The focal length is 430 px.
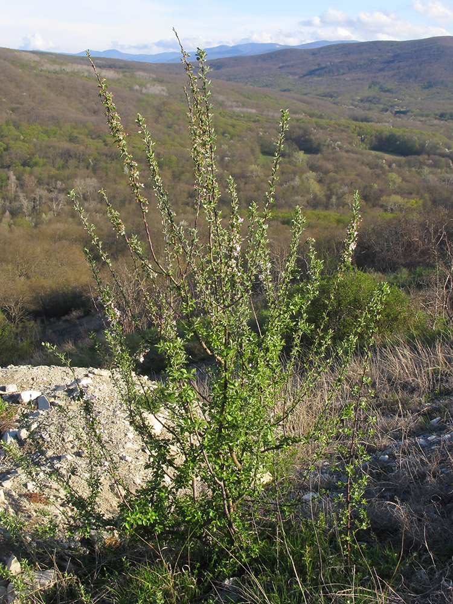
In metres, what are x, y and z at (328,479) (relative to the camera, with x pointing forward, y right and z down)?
(3.65, 0.87, 1.51)

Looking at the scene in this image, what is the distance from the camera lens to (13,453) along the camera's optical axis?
9.08ft

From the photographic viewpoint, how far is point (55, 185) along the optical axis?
145ft

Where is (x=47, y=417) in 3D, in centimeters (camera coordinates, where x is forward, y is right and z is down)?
(524, -219, 142)

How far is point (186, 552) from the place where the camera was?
9.34 feet

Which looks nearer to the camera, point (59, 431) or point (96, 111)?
point (59, 431)

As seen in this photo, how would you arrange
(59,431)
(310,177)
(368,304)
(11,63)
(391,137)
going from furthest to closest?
(11,63)
(391,137)
(310,177)
(59,431)
(368,304)

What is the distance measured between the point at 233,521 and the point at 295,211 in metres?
2.02

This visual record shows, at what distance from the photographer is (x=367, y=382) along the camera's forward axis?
8.20ft

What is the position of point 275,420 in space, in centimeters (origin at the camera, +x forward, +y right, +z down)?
(300, 34, 83)

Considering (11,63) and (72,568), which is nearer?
(72,568)

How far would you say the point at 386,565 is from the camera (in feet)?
8.30

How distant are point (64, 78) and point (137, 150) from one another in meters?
35.7

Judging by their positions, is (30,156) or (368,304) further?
(30,156)

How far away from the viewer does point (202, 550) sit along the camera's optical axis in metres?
2.89

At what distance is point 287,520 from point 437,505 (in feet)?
3.51

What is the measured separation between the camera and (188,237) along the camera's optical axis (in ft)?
43.7

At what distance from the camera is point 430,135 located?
5528 centimetres

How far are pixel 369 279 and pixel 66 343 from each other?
12.9m

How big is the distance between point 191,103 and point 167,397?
179cm

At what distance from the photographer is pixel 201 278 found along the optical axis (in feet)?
8.55

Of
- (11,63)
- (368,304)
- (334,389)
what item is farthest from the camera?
(11,63)

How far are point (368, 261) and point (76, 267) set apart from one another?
18.0 metres
